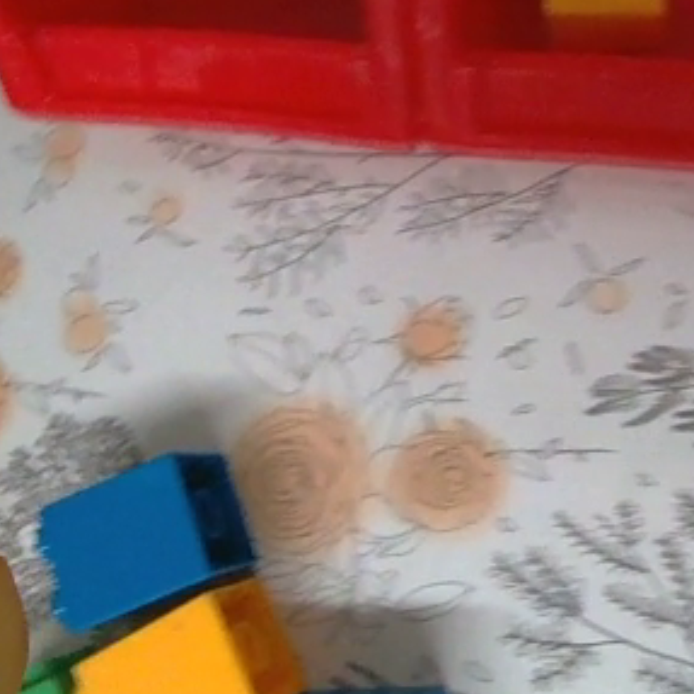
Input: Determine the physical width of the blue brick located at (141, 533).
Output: I'd say 3.2cm.
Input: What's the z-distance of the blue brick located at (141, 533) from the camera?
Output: Roughly 22.9cm from the viewpoint.
